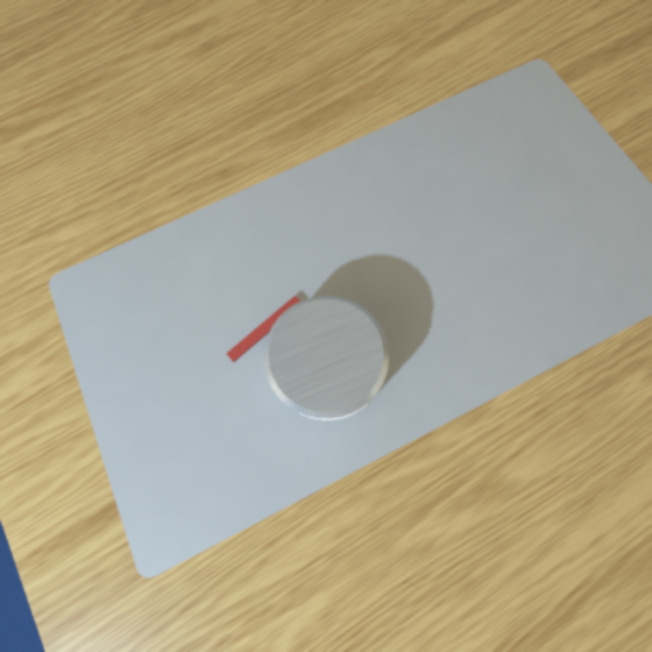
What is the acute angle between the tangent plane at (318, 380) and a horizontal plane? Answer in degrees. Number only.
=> 0
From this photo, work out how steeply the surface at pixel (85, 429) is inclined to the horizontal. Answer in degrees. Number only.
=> 0
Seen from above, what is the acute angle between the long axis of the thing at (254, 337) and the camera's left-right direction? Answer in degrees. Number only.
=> 42
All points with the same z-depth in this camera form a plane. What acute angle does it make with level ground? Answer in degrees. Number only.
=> 16
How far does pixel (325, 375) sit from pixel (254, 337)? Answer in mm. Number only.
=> 72
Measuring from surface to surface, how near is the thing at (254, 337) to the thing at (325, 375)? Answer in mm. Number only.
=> 6
